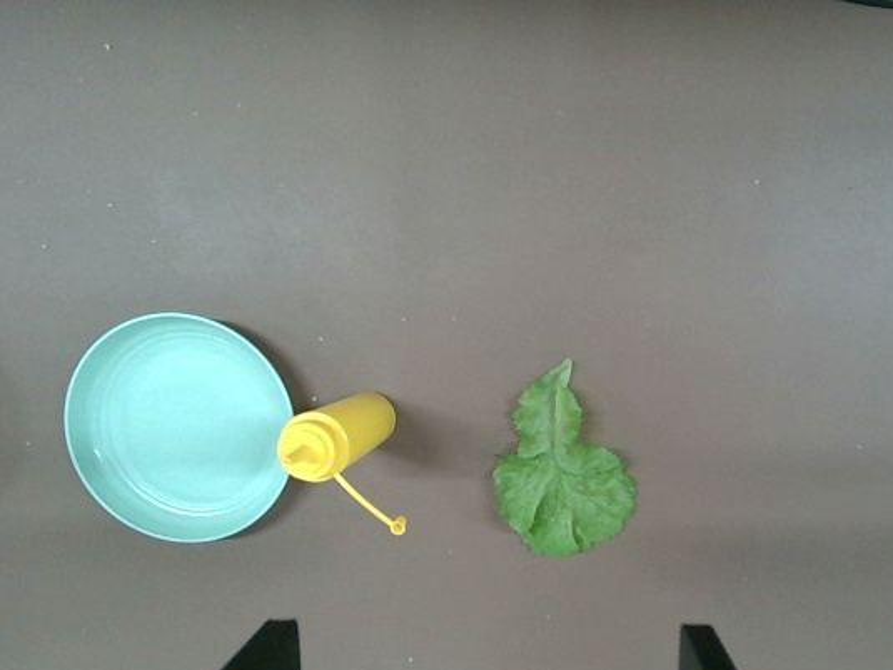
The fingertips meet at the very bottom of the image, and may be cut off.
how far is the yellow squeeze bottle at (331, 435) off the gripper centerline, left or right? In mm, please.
121 left
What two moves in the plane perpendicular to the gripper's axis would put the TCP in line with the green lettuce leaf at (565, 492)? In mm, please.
38 right and 63 down
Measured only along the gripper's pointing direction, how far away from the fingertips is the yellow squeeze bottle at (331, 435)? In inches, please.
10.2
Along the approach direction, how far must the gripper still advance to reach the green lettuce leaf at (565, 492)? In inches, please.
15.5
